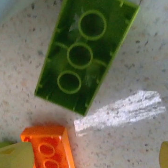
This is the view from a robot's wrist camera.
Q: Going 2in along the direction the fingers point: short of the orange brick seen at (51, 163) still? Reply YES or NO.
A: NO
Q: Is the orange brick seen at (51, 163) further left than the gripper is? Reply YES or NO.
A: YES
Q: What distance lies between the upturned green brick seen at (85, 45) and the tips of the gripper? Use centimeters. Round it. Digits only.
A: 5
